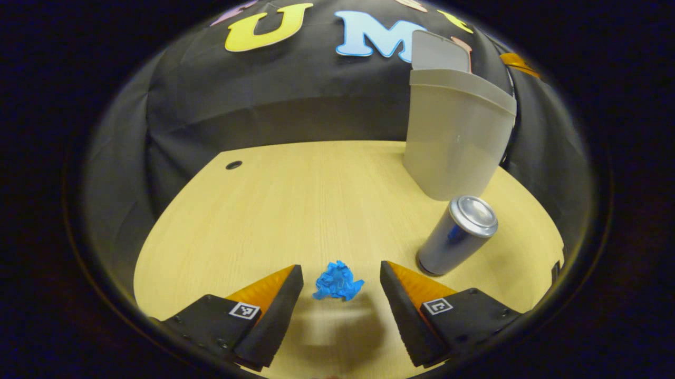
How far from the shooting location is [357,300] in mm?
160

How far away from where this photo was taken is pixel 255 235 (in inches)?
9.43

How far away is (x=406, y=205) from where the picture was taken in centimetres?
29.7

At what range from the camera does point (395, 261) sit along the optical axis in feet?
0.665

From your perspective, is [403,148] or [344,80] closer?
[344,80]

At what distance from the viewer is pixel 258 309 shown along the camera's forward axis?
0.208ft

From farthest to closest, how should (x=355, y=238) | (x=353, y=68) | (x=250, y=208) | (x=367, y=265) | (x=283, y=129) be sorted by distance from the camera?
1. (x=283, y=129)
2. (x=353, y=68)
3. (x=250, y=208)
4. (x=355, y=238)
5. (x=367, y=265)

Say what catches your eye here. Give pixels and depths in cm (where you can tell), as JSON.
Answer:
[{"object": "silver pop can", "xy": [457, 236], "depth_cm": 13.0}, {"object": "wooden desktop", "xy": [295, 210], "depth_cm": 28.8}, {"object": "blue crumpled paper", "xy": [337, 282]}, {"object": "grey garbage bin", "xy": [453, 137], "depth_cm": 21.2}]

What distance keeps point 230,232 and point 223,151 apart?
1.707 ft

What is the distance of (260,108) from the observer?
1.519 feet

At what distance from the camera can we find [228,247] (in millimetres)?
215

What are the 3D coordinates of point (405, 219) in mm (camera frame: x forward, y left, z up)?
(268, -116, -47)

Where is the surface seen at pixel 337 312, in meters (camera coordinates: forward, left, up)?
(0.147, -0.001, -0.151)

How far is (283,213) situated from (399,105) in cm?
51.0

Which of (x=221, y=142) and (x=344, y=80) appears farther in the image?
(x=221, y=142)

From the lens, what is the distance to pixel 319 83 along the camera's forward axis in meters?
0.423

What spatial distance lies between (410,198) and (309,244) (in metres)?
0.214

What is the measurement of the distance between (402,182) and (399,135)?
30.8 centimetres
